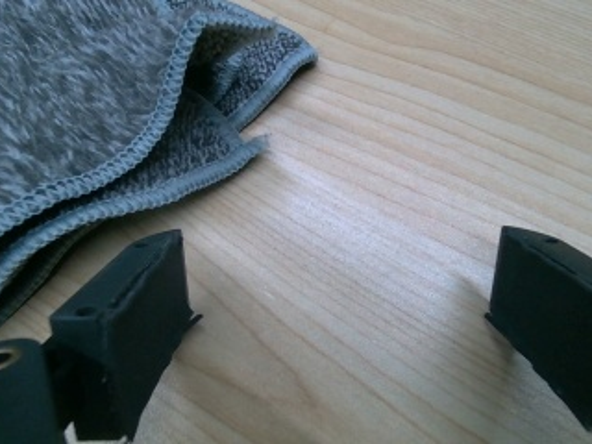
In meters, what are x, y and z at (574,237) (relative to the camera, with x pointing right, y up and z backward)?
(0.083, -0.005, -0.117)

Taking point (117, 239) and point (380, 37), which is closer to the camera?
point (117, 239)

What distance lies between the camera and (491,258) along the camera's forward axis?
4.57 inches

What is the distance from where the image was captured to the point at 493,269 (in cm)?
11.5

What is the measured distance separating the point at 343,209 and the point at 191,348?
0.06 meters

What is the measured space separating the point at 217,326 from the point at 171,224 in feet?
0.12

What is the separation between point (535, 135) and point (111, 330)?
13.9cm

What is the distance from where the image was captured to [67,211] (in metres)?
0.11

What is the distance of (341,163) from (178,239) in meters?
0.06

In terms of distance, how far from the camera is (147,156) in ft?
0.41

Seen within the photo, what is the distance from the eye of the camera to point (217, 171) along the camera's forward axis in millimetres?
127

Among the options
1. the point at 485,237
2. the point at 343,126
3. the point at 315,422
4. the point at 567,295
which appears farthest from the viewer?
the point at 343,126

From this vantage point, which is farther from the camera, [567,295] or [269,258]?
[269,258]

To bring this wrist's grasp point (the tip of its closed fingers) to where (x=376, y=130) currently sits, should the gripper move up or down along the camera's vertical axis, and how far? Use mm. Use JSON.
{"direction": "up", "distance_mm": 38}

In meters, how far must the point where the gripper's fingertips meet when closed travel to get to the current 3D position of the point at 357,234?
0.01

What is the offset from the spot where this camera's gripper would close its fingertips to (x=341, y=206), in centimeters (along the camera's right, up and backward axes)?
(0.2, 1.1, -1.3)

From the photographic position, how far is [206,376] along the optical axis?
0.336 feet

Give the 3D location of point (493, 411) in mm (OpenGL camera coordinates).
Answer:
(49, -47, -97)

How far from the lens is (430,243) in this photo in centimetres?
11.8

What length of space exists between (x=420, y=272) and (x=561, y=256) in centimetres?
4.4

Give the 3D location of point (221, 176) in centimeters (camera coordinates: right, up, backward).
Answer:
(-2.3, 1.4, -12.7)

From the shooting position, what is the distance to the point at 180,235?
0.292 feet

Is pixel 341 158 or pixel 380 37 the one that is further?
pixel 380 37

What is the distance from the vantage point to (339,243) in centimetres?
11.9

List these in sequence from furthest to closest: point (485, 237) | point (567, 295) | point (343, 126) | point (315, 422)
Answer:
1. point (343, 126)
2. point (485, 237)
3. point (315, 422)
4. point (567, 295)

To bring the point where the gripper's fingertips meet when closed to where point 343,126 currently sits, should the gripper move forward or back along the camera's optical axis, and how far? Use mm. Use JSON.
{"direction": "forward", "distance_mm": 27}
